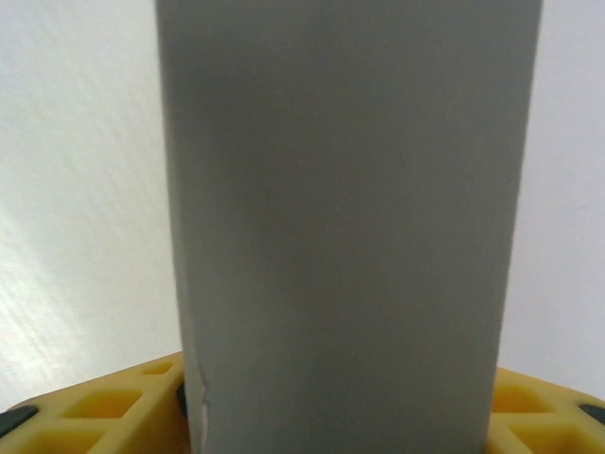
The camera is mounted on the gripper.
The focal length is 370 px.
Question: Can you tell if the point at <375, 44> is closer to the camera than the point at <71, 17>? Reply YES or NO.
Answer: YES

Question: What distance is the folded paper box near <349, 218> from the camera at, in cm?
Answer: 4.7

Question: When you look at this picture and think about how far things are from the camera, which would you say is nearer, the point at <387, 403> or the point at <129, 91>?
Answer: point at <387, 403>

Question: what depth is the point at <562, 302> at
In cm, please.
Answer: 22.3

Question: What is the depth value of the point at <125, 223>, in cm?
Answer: 12.9

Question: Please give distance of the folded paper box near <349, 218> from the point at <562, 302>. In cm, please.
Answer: 23.7

